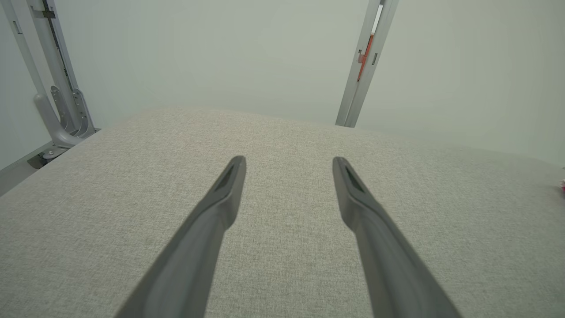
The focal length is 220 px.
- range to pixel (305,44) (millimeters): 659
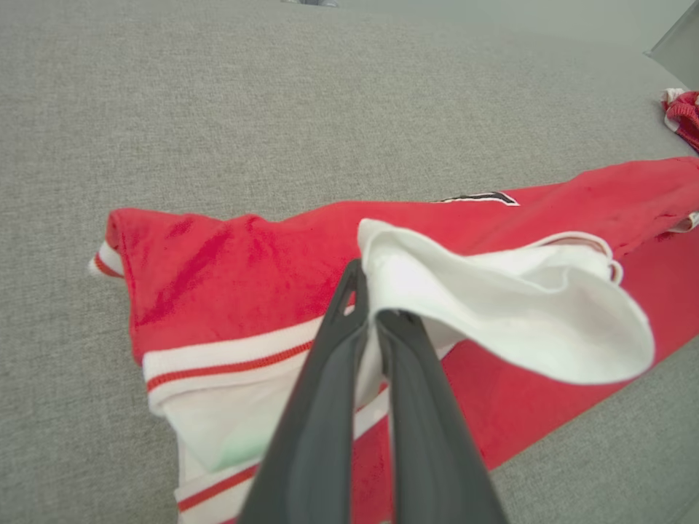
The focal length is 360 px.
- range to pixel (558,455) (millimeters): 178
